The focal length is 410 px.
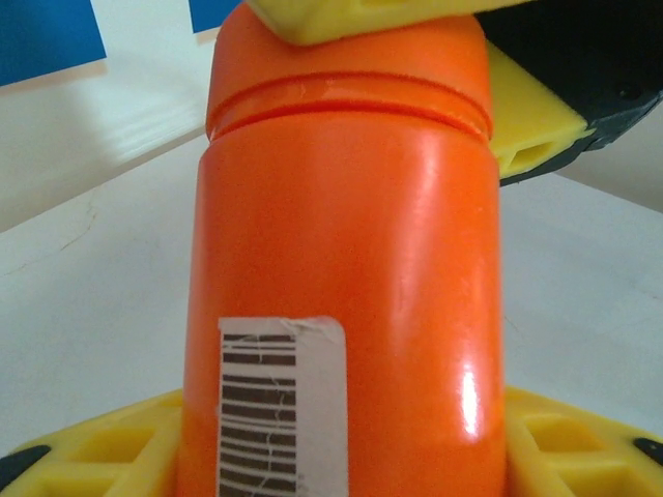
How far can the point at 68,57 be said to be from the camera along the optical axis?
1.374 ft

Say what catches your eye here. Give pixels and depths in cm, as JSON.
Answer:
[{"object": "bottle", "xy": [342, 259], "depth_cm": 5.2}]

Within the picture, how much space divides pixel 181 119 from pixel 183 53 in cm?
8.7

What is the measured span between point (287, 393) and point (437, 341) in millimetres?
21

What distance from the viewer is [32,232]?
422 mm

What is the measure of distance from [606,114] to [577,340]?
34.3 cm

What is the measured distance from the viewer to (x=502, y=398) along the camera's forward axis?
0.06m

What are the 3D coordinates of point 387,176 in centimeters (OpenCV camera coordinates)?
(0.7, -0.9, 5.2)

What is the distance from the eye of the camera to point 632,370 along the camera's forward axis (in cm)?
35.8

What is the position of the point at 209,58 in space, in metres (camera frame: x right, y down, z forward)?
(-0.172, -0.266, 0.569)

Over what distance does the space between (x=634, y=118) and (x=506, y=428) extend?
87mm

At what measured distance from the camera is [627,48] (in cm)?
9.7

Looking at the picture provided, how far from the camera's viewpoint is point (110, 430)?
0.219ft

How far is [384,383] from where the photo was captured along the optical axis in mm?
51

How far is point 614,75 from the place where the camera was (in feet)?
0.33

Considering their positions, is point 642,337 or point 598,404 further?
point 642,337

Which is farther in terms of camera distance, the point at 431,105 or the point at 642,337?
the point at 642,337

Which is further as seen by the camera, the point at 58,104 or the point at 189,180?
the point at 189,180
